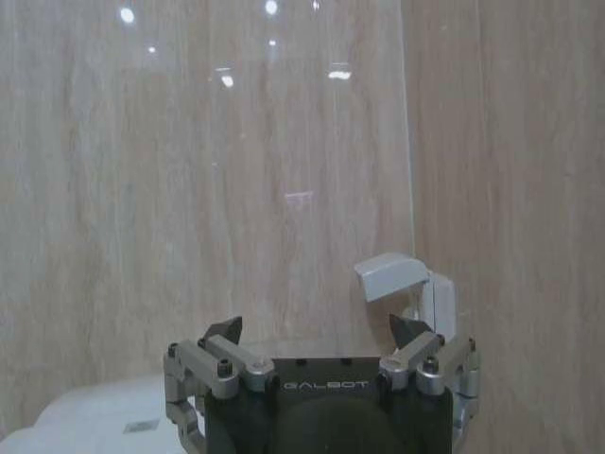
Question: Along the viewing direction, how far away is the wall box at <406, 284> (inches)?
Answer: 18.6in, roughly.

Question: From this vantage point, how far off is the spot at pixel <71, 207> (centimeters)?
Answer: I'd say 58.2cm.

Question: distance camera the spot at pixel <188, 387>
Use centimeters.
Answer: Depth: 15.3cm.

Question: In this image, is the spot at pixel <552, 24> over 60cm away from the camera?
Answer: no

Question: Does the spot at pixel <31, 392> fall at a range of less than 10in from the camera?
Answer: no

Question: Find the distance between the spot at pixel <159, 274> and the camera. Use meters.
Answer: Maybe 0.591m.

